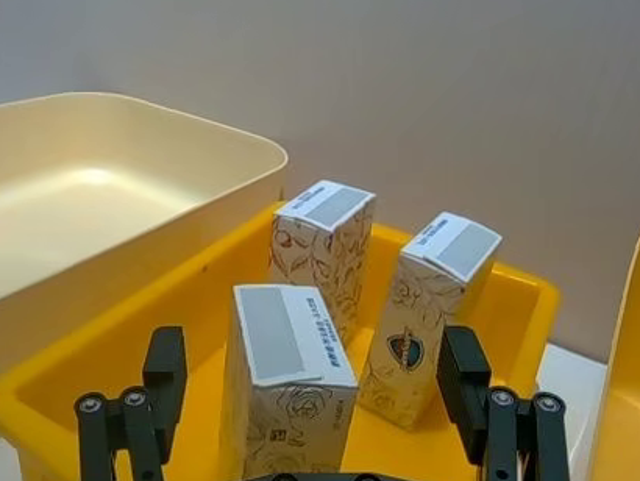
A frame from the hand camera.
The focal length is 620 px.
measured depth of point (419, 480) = 0.310 metres
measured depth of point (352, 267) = 0.349 metres
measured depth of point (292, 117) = 0.477 metres
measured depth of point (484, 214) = 0.426 metres
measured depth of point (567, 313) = 0.422 metres
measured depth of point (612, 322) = 0.408 metres
